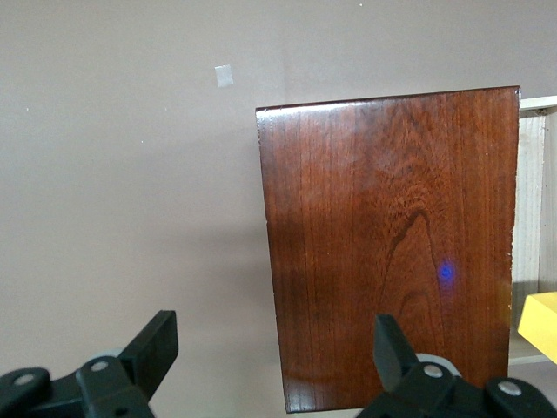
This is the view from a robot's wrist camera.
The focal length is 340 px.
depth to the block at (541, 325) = 33 centimeters.
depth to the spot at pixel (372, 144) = 33 centimeters.
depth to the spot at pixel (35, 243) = 56 centimeters.
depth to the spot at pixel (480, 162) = 33 centimeters.
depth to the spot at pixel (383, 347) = 13 centimeters.
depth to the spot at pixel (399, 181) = 34 centimeters.
